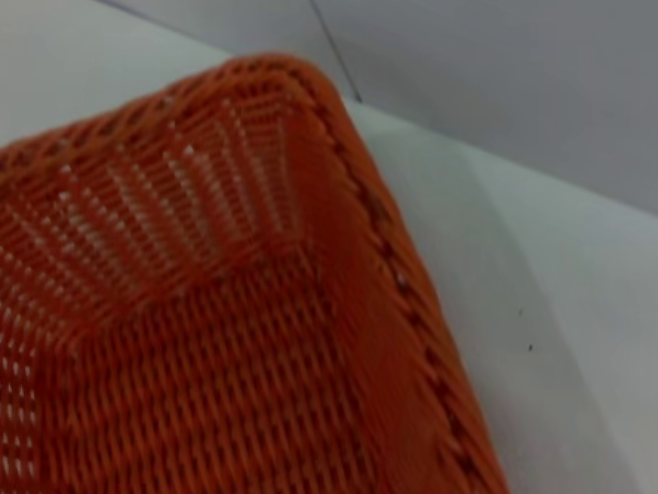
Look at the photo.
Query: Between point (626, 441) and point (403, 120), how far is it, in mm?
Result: 194 mm
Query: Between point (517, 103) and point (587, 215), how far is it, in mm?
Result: 62 mm
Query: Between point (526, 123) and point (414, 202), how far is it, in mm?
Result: 71 mm
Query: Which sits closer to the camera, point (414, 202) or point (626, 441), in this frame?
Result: point (626, 441)
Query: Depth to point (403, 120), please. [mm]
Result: 460 mm
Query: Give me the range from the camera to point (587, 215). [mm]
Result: 402 mm
